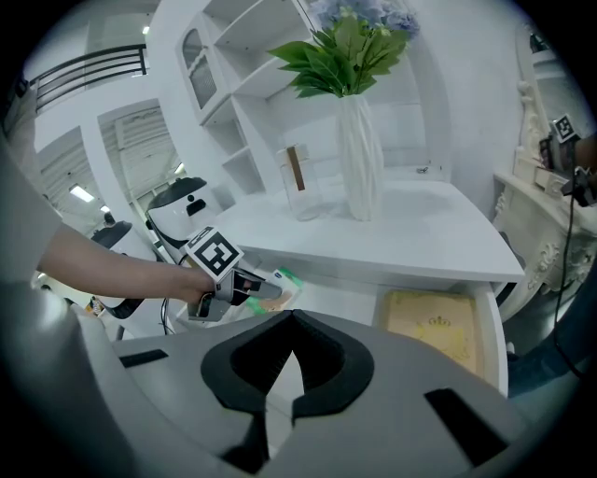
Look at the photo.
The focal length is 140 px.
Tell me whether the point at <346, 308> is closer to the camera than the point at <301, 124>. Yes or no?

Yes.

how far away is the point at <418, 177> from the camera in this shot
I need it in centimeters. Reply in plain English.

Estimated at 35.0cm.

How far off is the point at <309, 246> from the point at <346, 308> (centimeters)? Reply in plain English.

Just about 14.5cm.

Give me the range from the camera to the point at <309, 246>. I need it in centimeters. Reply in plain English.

Its depth is about 23.7cm.

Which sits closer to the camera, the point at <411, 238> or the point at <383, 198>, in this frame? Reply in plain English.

That's the point at <411, 238>.

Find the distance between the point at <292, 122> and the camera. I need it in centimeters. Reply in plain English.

Close to 61.8cm.

